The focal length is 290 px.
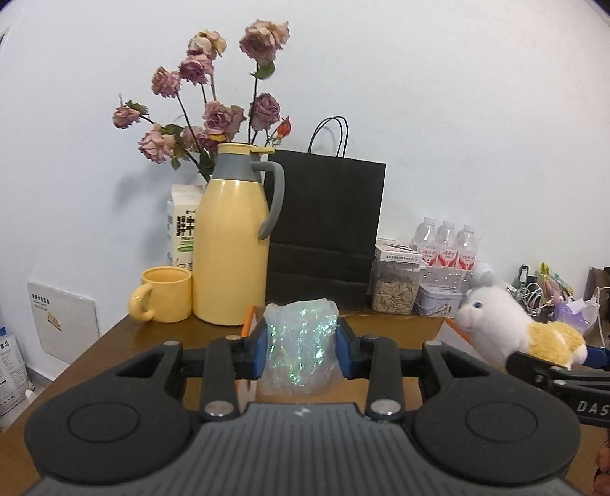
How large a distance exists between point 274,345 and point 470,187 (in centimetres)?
76.3

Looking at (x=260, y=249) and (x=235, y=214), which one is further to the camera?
(x=260, y=249)

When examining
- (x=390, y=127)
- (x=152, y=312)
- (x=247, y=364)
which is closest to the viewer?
(x=247, y=364)

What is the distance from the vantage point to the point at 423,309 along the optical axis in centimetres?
61.9

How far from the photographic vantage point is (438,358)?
8.3 cm

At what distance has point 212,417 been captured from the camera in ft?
0.183

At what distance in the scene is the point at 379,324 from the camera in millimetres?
431

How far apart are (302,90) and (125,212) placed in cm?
58.5

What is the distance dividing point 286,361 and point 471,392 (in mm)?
94

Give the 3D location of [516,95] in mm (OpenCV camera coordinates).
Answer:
(684, -510, 611)

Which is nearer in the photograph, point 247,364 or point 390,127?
point 247,364

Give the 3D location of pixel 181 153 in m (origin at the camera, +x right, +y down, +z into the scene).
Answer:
(-0.245, -0.204, 0.512)

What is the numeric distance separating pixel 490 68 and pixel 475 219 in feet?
1.625

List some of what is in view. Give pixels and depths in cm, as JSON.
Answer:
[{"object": "alpaca", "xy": [503, 332], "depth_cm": 17.2}, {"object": "yellow thermos jug", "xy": [233, 251], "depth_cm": 45.4}, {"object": "seed jar", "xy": [395, 286], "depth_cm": 60.5}, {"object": "yellow mug", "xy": [164, 294], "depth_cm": 43.7}, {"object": "black paper bag", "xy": [324, 228], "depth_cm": 59.8}, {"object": "crumpled iridescent plastic bag", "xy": [299, 363], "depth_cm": 13.5}]

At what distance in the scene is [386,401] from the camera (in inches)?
2.46

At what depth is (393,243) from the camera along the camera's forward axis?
667 millimetres

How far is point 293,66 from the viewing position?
2.013ft

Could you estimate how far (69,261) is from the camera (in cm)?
71.9
